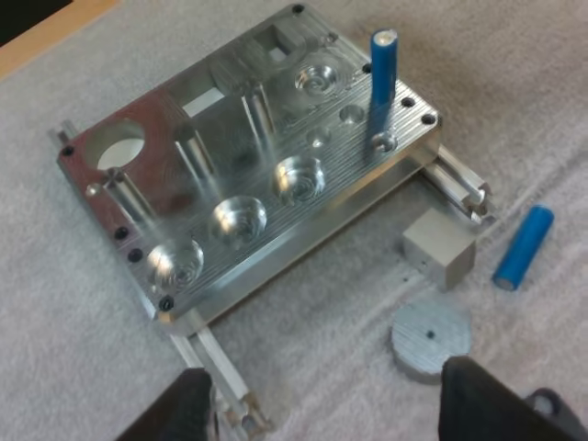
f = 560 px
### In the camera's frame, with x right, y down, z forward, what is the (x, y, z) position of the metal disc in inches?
(3.2, 2.5, 14.2)

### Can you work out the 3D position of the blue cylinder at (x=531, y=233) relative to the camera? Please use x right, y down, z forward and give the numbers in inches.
(6.3, 0.1, 15.7)

